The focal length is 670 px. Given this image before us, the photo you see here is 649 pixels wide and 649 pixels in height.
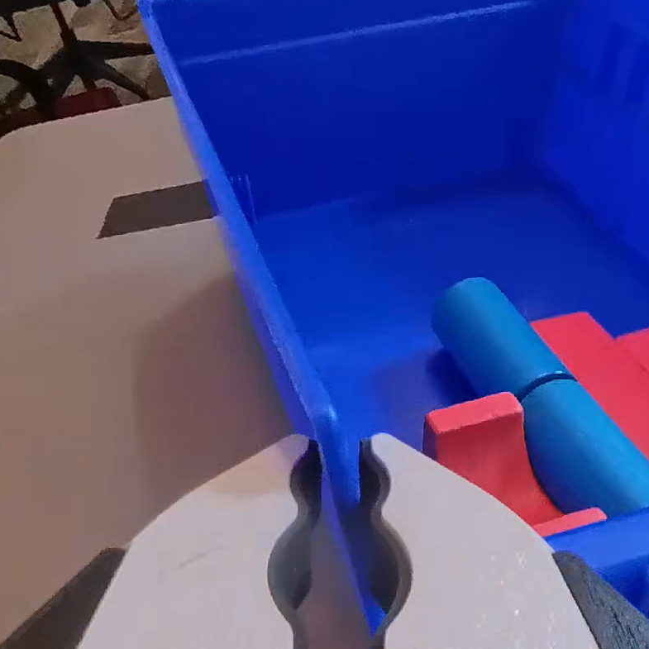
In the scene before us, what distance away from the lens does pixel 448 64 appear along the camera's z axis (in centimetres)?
36.8

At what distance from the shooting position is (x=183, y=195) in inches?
18.34

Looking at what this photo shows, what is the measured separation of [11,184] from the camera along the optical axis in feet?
1.737

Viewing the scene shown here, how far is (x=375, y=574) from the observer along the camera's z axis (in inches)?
3.90

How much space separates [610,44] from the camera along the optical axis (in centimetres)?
34.2

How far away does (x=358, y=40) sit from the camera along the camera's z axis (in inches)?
13.83

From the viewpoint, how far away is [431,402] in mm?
264

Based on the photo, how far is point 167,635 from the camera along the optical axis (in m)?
0.075
